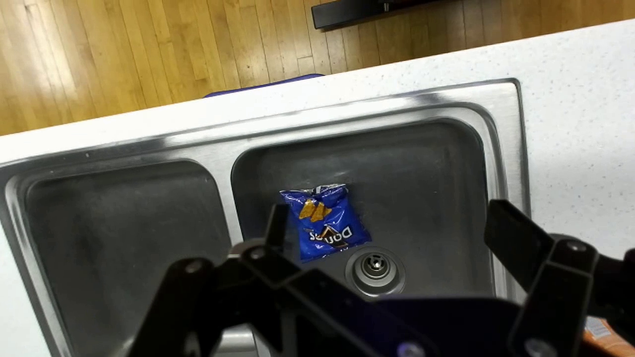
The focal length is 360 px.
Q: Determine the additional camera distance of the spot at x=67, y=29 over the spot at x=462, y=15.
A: Around 0.24 m
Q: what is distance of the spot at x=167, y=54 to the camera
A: Around 1.40 m
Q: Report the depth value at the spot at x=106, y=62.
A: Around 1.45 m
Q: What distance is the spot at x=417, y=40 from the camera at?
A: Around 1.24 m
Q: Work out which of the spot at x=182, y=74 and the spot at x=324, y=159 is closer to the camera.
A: The spot at x=324, y=159
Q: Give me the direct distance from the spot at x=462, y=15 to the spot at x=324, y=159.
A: Around 0.89 m
